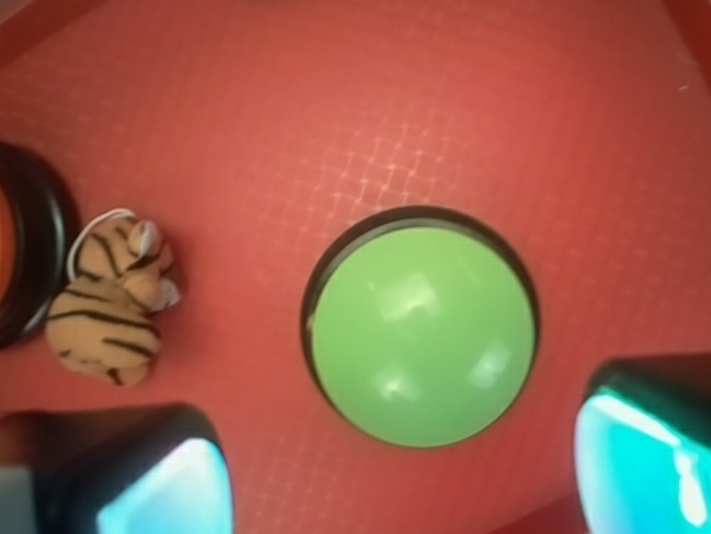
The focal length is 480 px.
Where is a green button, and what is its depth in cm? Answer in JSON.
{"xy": [421, 335], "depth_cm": 14.7}
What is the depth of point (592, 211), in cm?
18.2
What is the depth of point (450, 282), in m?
0.147
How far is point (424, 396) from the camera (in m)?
0.148
